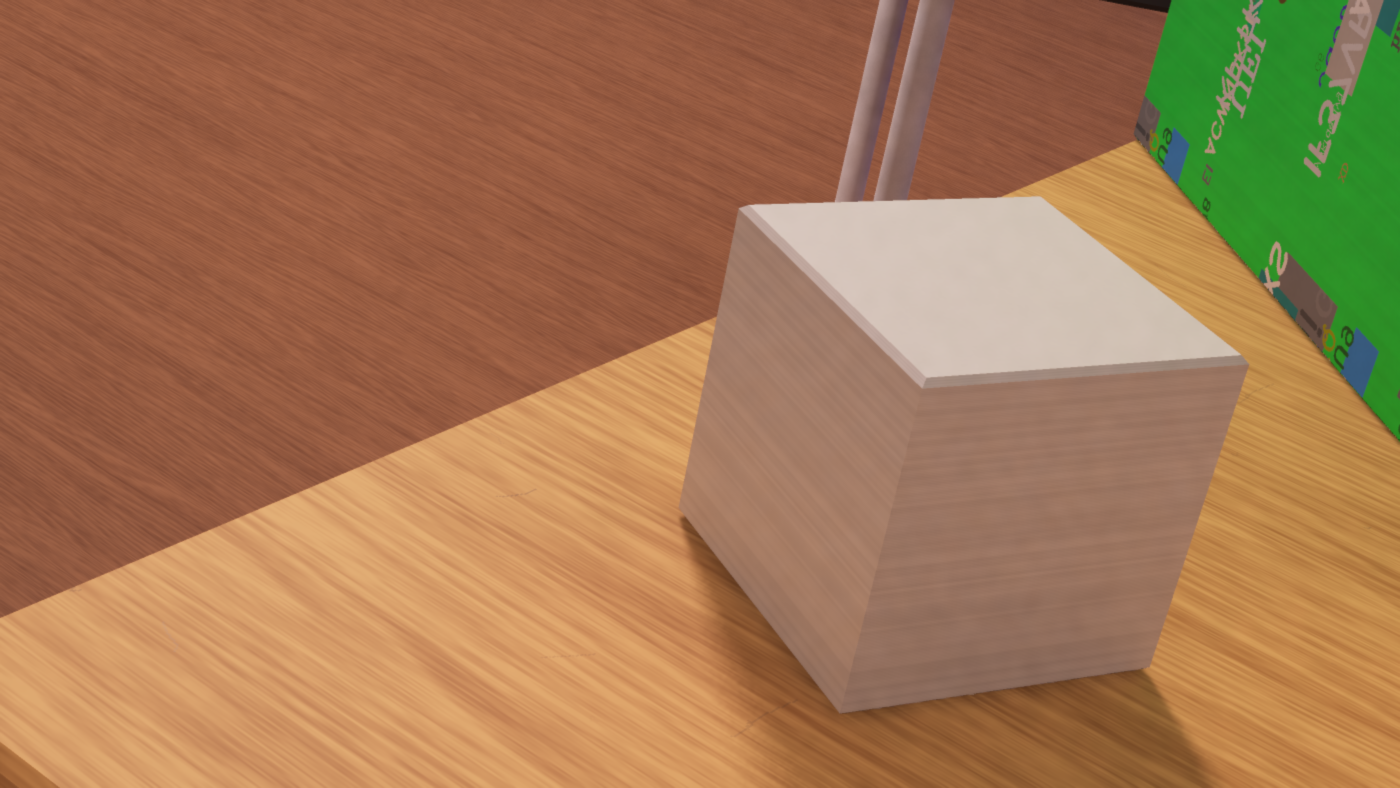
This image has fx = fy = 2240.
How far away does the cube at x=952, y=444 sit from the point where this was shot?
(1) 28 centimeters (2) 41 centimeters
(1) 28 centimeters
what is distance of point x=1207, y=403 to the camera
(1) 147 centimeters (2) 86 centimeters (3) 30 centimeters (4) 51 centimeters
(3) 30 centimeters
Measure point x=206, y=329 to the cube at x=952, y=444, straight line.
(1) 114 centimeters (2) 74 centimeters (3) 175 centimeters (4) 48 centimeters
(3) 175 centimeters
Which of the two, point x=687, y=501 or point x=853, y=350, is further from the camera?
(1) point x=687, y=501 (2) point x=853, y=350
(1) point x=687, y=501
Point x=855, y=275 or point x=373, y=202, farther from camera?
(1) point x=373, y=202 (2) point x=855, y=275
(1) point x=373, y=202
